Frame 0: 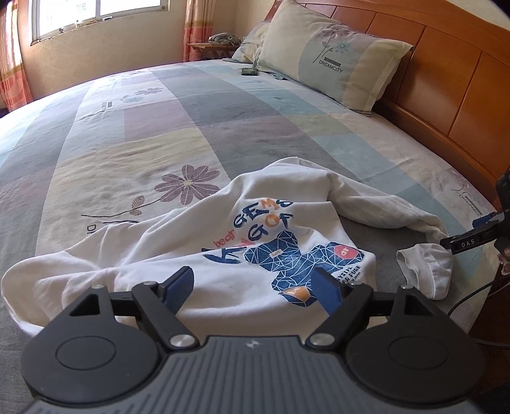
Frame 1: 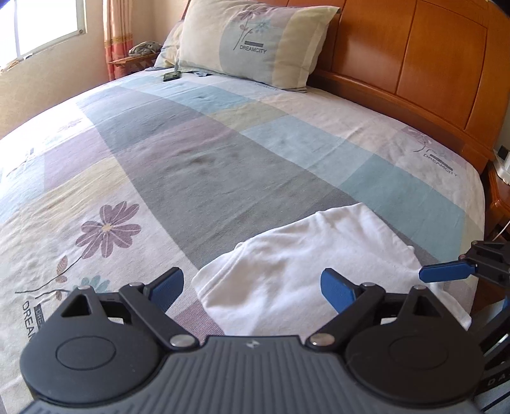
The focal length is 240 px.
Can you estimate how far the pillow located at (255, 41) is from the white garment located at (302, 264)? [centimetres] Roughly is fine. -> 76
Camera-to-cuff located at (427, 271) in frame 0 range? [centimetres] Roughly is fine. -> 27
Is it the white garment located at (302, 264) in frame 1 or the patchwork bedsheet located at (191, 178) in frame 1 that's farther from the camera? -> patchwork bedsheet
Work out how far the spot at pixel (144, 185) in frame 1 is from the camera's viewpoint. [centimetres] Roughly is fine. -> 35
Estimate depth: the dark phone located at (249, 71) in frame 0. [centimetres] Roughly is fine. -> 104
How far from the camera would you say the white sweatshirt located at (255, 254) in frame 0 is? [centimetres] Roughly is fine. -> 26
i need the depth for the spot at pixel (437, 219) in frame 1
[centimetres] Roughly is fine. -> 32
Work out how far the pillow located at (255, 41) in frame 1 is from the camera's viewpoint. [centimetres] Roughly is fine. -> 64
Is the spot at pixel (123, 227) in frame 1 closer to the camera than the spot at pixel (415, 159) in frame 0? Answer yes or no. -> Yes.
